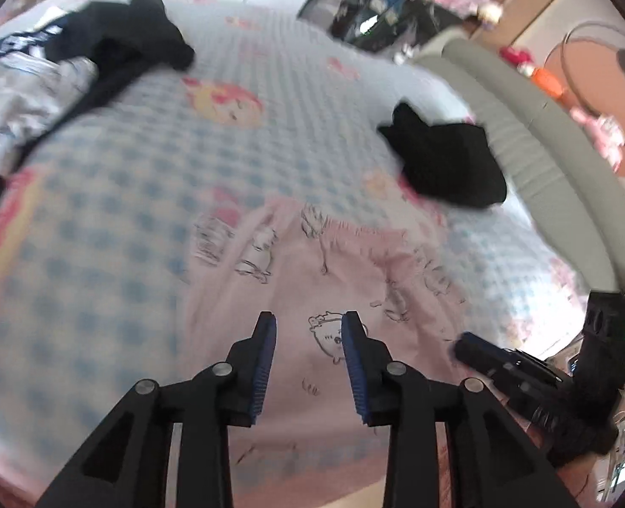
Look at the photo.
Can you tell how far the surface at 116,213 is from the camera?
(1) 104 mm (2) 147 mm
(2)

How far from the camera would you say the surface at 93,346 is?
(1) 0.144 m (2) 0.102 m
(2)

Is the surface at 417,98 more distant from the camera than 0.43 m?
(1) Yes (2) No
(1)

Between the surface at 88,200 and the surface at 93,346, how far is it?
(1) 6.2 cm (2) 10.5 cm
(2)

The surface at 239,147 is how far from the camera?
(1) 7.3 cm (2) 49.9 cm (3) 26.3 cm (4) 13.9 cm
(3)

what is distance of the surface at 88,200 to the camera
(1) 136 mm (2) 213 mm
(1)

